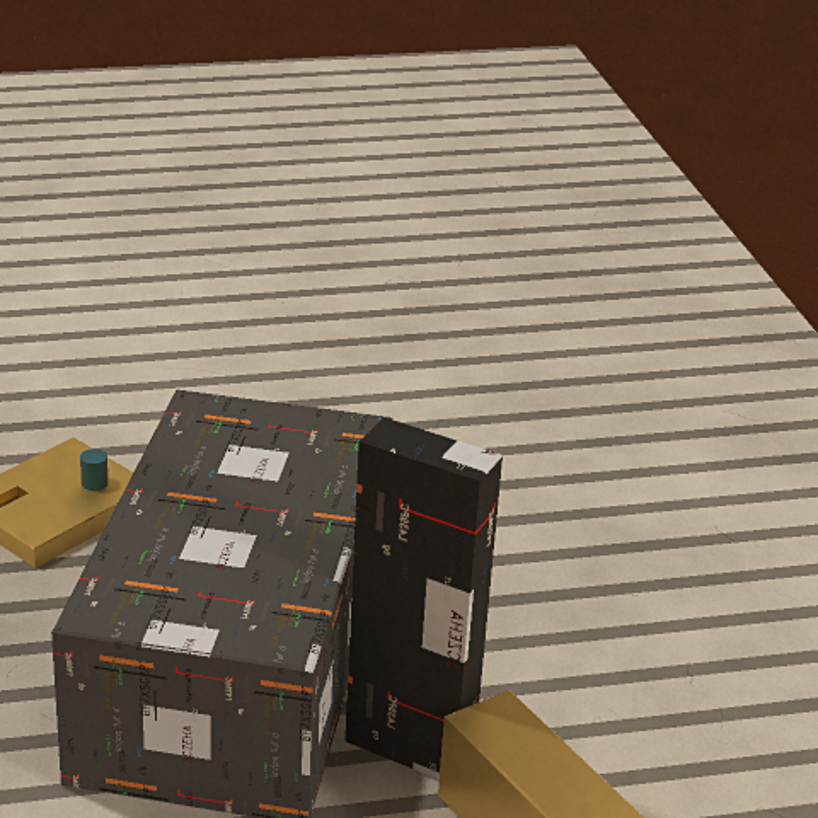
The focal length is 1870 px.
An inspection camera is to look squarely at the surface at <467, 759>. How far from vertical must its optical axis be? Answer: 90 deg
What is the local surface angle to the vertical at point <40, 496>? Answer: 90 deg
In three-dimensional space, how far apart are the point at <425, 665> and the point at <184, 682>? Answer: 80 millimeters
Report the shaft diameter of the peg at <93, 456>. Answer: 11 millimeters
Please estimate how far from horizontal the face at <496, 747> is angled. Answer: 0 deg
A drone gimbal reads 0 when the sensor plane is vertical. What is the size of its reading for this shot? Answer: 32 deg
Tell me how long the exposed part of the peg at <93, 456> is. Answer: 13 millimeters
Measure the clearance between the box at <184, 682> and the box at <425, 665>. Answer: 4 millimeters
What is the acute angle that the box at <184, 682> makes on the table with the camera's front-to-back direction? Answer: 7 deg
